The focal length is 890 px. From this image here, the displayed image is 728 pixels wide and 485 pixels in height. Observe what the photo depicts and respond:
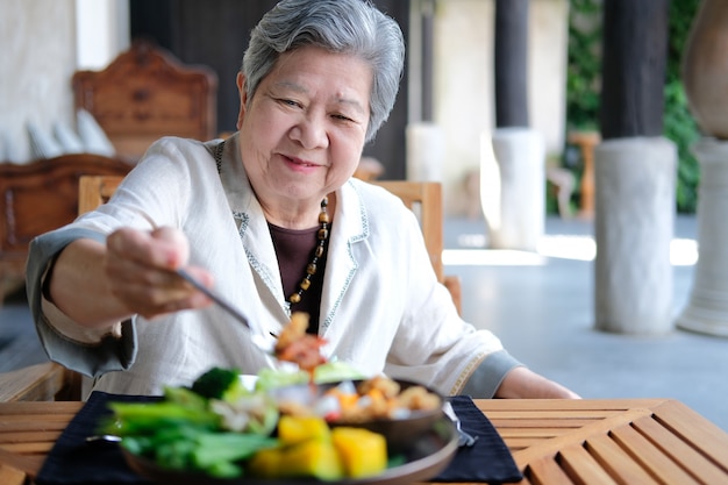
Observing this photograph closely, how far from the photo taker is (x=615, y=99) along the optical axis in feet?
16.5

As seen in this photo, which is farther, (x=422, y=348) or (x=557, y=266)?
(x=557, y=266)

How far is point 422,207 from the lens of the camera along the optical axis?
7.04ft

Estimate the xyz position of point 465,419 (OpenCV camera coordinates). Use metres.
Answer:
(0.14, 0.25, 1.25)

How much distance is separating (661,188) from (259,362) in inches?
152

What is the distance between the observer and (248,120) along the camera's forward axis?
158cm

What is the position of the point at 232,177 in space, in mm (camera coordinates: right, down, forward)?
(-243, -120, 1632)

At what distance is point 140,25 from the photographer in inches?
434

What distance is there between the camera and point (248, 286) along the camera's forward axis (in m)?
1.52

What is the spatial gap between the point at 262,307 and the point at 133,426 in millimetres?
620

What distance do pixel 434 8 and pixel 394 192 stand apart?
12187 mm

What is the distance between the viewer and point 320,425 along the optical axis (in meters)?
0.86

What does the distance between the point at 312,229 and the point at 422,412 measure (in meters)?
0.82

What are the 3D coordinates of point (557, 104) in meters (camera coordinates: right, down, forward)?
(3.02, -2.16, 13.84)

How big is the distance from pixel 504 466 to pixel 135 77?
8.21 m

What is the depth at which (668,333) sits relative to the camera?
4.99 meters

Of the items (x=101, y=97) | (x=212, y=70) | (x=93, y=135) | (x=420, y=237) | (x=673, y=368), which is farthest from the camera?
(x=212, y=70)

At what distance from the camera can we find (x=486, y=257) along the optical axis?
8164 millimetres

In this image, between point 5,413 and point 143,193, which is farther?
point 143,193

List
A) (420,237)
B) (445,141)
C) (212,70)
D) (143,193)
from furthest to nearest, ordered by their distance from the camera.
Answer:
1. (445,141)
2. (212,70)
3. (420,237)
4. (143,193)

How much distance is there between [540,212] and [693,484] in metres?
8.07

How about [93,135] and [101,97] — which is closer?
[93,135]

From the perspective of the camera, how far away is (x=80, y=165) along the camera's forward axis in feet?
16.4
